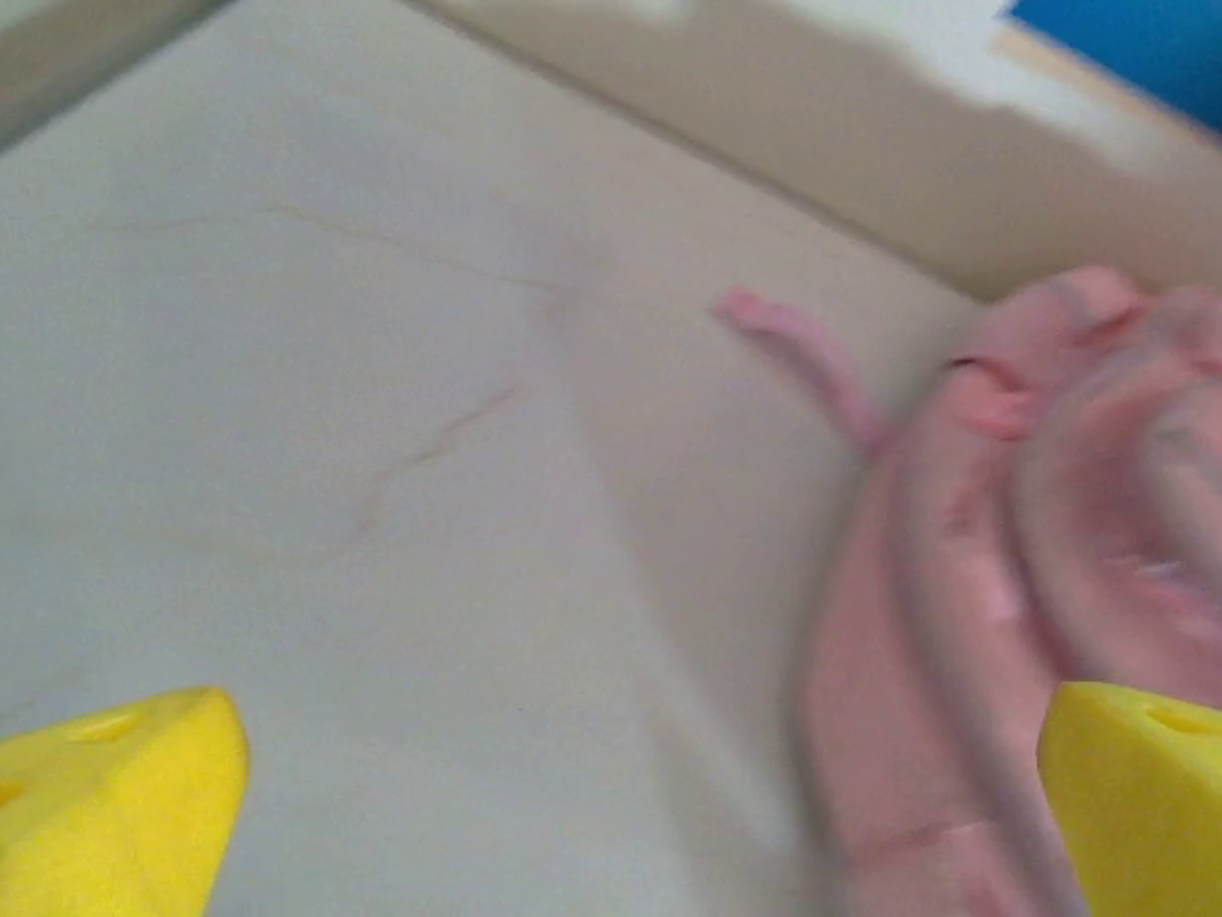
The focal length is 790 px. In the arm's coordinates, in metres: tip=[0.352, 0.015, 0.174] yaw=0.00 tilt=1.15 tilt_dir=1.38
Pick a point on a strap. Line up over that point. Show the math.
Strap: at (808, 364)
Going straight down, the gripper lands at: (410, 902)
Error right in the picture ≈ 0.155 m
Error up in the picture ≈ 0.239 m
Picture right, in the arm's axes = (cos(yaw), sin(yaw)) = (cos(0.00), sin(0.00)) = (1.000, 0.000)
Picture up, in the arm's axes = (-sin(yaw), cos(yaw)) = (0.000, 1.000)
Move = error right × picture right + error up × picture up = 0.155 × (1.000, 0.000) + 0.239 × (0.000, 1.000) = (0.155, 0.239) m
Target = tip + move = (0.352, 0.015) + (0.155, 0.239) = (0.507, 0.254) m
Distance to move = √(0.155² + 0.239²) = 0.285 m
Lined up before the move (within 0.02 m)? 0.285 ≥ 0.02, so no
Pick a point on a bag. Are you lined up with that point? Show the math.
Bag: at (1070, 556)
Going straight down, the gripper lands at: (410, 902)
Error right in the picture ≈ 0.173 m
Error up in the picture ≈ 0.091 m
Picture right, in the arm's axes = (cos(yaw), sin(yaw)) = (cos(0.00), sin(0.00)) = (1.000, 0.000)
Picture up, in the arm's axes = (-sin(yaw), cos(yaw)) = (0.000, 1.000)
Move = error right × picture right + error up × picture up = 0.173 × (1.000, 0.000) + 0.091 × (0.000, 1.000) = (0.173, 0.091) m
Target = tip + move = (0.352, 0.015) + (0.173, 0.091) = (0.525, 0.106) m
Distance to move = √(0.173² + 0.091²) = 0.195 m
Lined up (within 0.02 m)? 0.195 ≥ 0.02, so no
